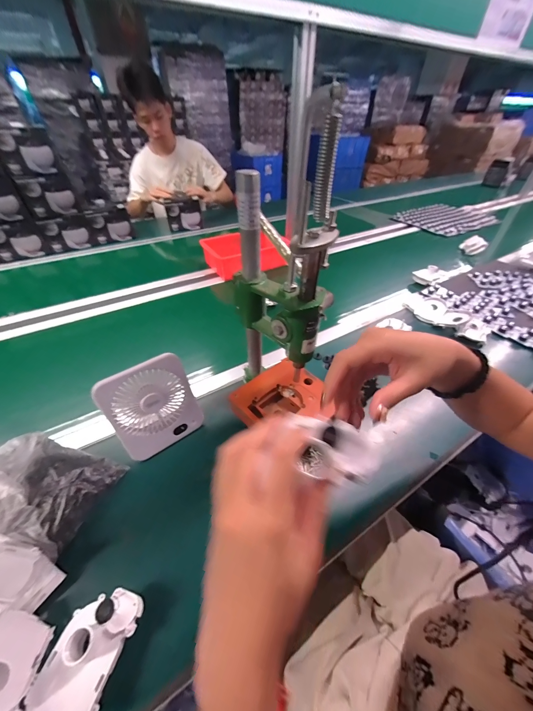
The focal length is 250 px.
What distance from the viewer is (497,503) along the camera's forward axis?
697mm

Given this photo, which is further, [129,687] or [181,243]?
[181,243]

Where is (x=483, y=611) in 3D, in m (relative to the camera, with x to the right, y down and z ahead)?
(0.222, 0.262, 0.259)

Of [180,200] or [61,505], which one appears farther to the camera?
[180,200]

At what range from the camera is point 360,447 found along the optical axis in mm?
208

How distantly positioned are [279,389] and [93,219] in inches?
44.80

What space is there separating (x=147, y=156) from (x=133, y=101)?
0.729 ft

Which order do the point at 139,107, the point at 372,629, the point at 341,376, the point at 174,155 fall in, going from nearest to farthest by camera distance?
the point at 341,376
the point at 372,629
the point at 139,107
the point at 174,155

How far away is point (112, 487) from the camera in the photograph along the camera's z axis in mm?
406

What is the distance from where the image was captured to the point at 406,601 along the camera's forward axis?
1.307 ft

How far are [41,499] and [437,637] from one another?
51.8 cm

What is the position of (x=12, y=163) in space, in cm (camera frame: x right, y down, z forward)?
(-86.4, -65.1, 86.1)

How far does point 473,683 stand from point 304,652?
282 millimetres

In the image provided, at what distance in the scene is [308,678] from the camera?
0.373 meters

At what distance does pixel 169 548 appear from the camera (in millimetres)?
367

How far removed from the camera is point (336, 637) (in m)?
0.389

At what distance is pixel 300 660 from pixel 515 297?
1.029 meters

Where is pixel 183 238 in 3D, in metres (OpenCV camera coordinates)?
(-0.410, -0.578, 1.250)

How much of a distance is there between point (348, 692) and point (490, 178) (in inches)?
111.22

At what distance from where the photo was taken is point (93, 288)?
117.0 centimetres

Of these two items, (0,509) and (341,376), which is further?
(0,509)

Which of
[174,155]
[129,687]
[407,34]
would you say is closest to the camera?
[129,687]

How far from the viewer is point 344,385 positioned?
0.231 metres
